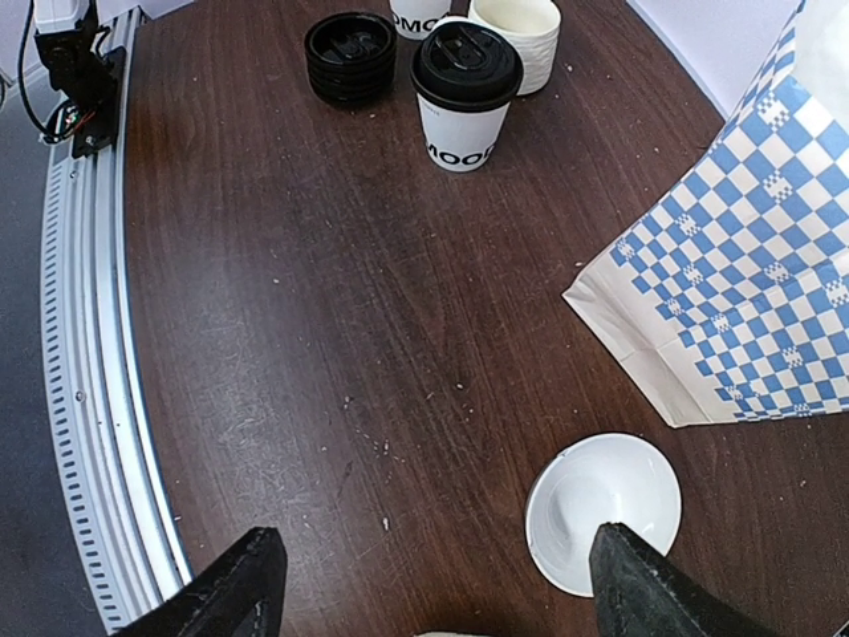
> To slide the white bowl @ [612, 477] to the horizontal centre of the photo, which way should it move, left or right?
Left.
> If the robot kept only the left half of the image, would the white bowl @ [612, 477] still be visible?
No.
